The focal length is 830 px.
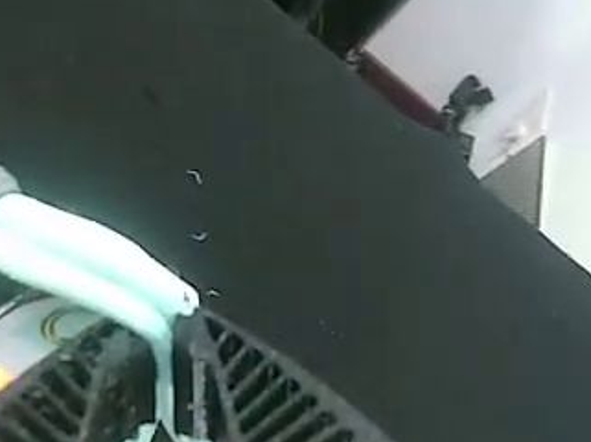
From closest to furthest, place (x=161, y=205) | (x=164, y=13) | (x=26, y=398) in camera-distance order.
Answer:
1. (x=26, y=398)
2. (x=161, y=205)
3. (x=164, y=13)

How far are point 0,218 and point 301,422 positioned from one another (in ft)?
0.200

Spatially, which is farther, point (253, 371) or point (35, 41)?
point (35, 41)

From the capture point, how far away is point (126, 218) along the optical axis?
359mm

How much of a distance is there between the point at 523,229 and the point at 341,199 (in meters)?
0.145

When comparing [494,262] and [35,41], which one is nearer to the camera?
[35,41]

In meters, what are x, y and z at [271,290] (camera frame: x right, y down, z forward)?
(-0.011, 0.032, 0.384)

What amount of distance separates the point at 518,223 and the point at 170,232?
0.254 metres

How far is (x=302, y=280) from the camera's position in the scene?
0.399 meters

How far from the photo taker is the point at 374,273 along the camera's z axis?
43.1cm

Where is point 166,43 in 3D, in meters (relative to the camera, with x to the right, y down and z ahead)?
(-0.069, -0.095, 0.442)

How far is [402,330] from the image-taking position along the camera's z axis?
16.46 inches

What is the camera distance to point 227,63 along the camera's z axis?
462 millimetres

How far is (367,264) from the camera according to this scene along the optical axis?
432mm

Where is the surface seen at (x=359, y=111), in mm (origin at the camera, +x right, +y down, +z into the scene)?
(39, -66, 507)

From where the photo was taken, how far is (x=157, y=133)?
1.312 ft

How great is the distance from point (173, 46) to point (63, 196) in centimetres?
13.2

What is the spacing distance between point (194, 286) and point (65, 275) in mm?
227

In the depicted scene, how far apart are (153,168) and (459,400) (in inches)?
7.28

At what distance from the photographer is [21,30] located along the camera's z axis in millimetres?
387

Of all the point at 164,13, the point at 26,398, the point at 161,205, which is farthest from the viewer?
the point at 164,13

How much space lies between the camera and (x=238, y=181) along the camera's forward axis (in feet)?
1.353

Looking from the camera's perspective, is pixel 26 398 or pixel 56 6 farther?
pixel 56 6
